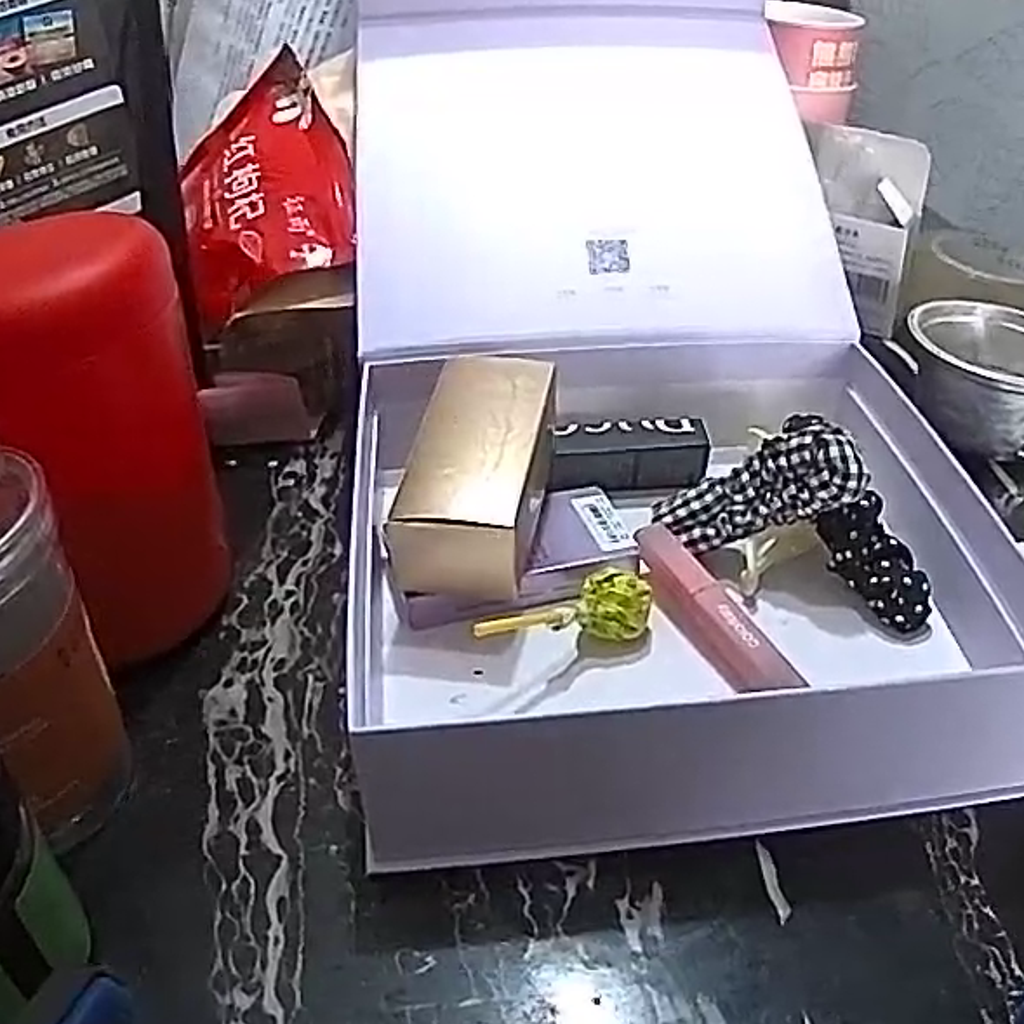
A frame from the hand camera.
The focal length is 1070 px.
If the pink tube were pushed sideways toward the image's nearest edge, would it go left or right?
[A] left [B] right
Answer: B
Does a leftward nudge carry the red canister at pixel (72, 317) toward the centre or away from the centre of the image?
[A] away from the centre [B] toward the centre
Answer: A
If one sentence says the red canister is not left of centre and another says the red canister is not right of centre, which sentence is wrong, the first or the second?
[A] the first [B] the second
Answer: A
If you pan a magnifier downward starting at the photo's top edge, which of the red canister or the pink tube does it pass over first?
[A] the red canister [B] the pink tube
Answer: A
